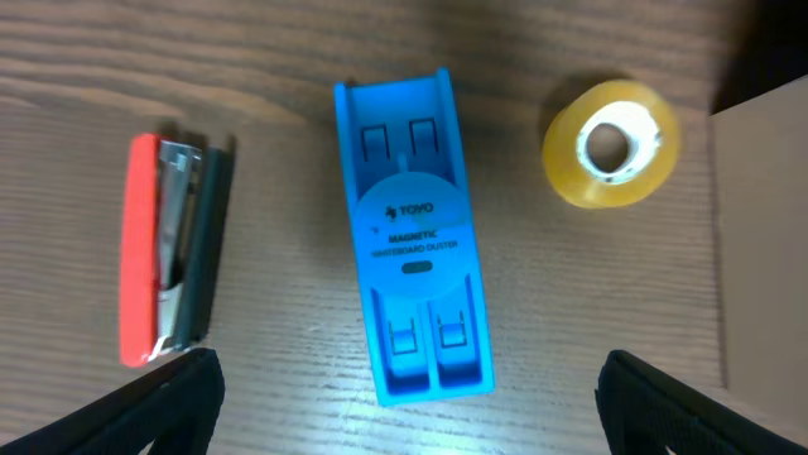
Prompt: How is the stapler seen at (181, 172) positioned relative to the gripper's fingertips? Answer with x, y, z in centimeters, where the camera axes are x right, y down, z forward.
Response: (-10.1, -5.9, 8.8)

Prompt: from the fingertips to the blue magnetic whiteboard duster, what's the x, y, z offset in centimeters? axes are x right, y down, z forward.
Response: (-0.4, -8.5, 9.3)

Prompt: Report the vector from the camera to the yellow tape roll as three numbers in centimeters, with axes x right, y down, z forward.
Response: (9.5, -5.4, 18.0)

